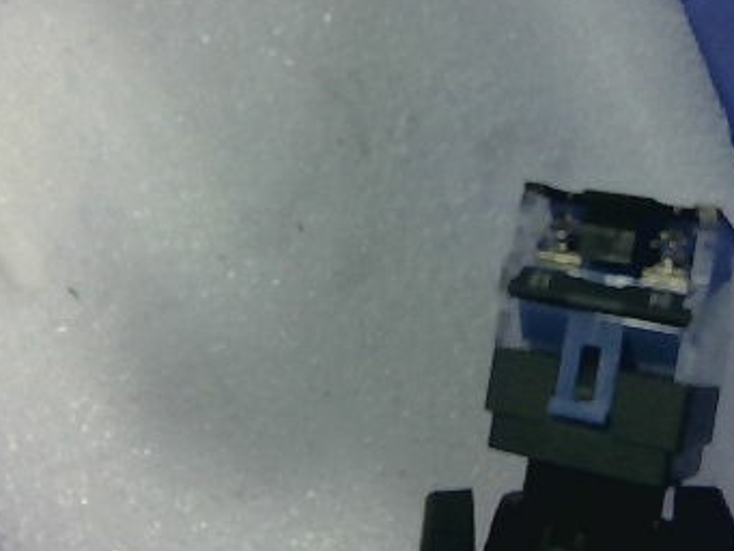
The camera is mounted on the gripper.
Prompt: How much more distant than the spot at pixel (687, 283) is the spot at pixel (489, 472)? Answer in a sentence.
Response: The spot at pixel (489, 472) sits 4.8cm further back.

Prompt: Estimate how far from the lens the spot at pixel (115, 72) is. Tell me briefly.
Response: About 18.0cm from the camera.

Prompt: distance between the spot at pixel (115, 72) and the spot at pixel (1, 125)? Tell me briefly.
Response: Roughly 2.1cm in a straight line.

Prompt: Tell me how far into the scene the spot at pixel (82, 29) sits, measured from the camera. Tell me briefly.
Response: 18.0cm, roughly.

